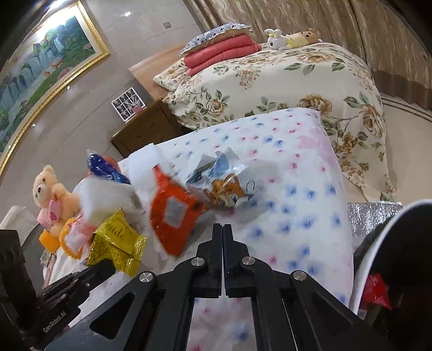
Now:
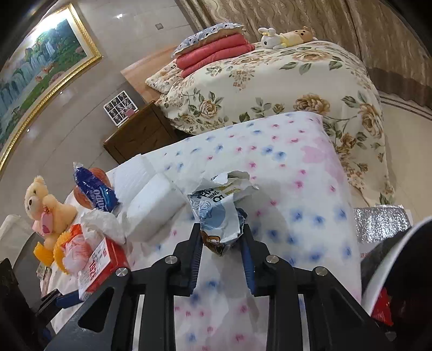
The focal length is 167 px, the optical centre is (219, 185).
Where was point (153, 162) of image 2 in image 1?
[164, 151]
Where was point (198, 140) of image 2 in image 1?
[206, 132]
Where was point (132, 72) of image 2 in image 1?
[141, 70]
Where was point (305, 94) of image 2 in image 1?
[308, 94]
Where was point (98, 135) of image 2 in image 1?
[106, 130]
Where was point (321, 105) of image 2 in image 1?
[324, 105]
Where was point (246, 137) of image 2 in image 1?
[249, 129]
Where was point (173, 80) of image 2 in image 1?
[180, 78]
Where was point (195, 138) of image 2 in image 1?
[204, 130]
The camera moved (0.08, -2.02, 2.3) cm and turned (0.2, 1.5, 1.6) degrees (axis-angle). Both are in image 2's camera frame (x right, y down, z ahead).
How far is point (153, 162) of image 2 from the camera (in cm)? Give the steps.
Match in image 1: (164, 151)
Lens distortion: small
Without the rotation = (164, 151) rotated by (-0.2, -1.5, -1.6) degrees = (158, 153)
Disparity in y = 153 − 162 = -9 px, too small to triangulate
Estimated depth ≈ 29.4 cm
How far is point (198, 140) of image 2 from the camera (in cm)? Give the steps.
Match in image 1: (206, 132)
Lens distortion: small
Without the rotation = (206, 132) rotated by (-0.2, -1.5, -1.6) degrees = (200, 133)
Disparity in y = 133 − 140 = -7 px, too small to triangulate
Estimated depth ≈ 26.0 cm
